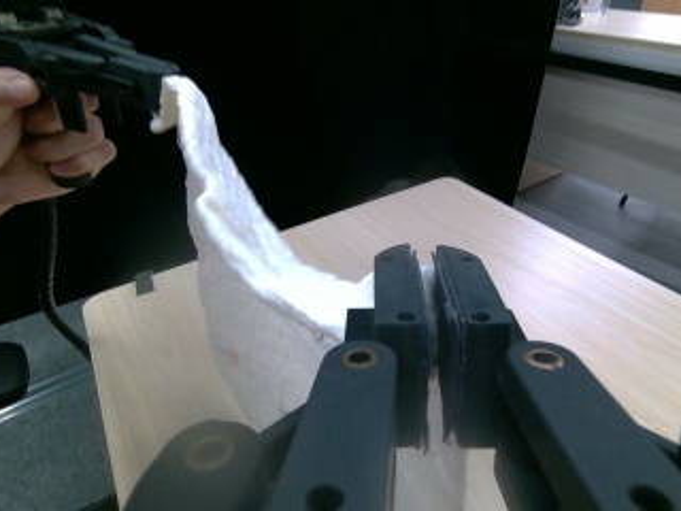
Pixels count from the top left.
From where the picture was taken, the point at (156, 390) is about 18.6 in away.
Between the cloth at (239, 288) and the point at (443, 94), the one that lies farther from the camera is the point at (443, 94).
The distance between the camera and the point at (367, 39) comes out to 43.6 in.
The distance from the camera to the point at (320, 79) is 43.7 in.
